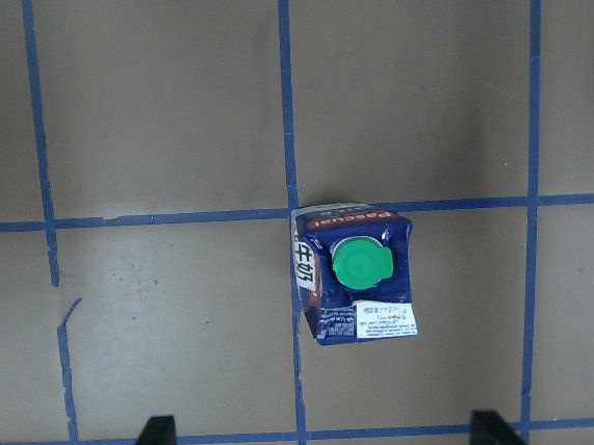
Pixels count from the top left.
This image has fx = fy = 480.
The green cap: how wide? Answer in inches. Answer in a sentence.
The breadth of the green cap is about 1.4 inches.
